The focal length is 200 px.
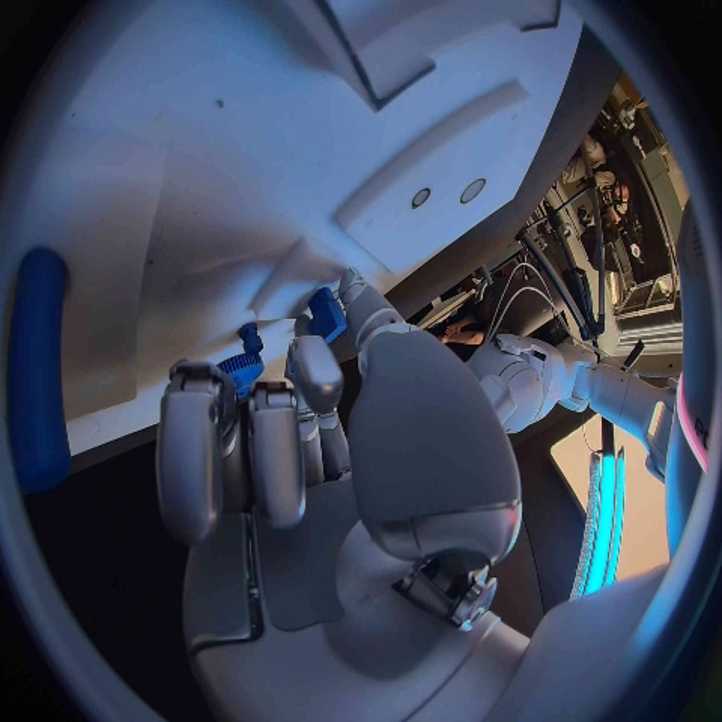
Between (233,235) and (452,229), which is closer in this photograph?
(233,235)

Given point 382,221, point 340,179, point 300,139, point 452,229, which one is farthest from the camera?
point 452,229

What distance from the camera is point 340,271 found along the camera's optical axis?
0.13 metres

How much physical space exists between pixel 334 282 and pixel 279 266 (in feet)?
0.15

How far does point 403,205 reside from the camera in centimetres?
9.3

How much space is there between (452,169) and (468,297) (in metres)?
1.43

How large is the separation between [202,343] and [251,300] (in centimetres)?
4.2

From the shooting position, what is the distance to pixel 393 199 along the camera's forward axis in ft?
0.28

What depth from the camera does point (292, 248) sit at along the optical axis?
0.09 metres

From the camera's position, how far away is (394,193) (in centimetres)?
8.1

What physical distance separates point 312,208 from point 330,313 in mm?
54

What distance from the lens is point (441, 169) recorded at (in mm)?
77

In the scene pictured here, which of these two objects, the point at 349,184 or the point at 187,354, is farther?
the point at 187,354

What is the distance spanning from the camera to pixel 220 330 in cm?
10.9

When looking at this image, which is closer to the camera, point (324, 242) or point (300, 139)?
point (300, 139)

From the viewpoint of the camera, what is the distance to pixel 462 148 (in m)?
0.07

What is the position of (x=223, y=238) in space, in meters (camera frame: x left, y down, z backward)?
(0.049, -0.037, -0.062)

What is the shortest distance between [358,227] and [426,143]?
45 mm

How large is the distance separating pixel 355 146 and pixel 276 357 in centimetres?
19.2

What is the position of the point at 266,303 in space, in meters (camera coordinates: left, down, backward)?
(0.050, -0.026, -0.107)

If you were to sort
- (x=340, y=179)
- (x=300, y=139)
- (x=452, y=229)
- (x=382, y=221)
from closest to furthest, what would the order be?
(x=300, y=139) < (x=340, y=179) < (x=382, y=221) < (x=452, y=229)

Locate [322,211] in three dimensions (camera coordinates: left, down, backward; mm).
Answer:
(15, -54, -81)

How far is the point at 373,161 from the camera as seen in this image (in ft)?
0.23
